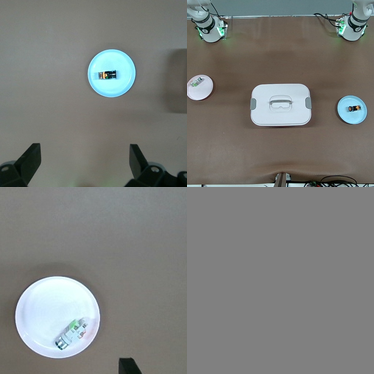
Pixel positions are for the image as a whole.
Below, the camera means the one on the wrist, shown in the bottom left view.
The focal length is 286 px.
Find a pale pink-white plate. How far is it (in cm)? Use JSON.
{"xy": [42, 319], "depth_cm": 63.5}
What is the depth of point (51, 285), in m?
0.624
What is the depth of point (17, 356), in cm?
65.3
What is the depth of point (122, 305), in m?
0.633
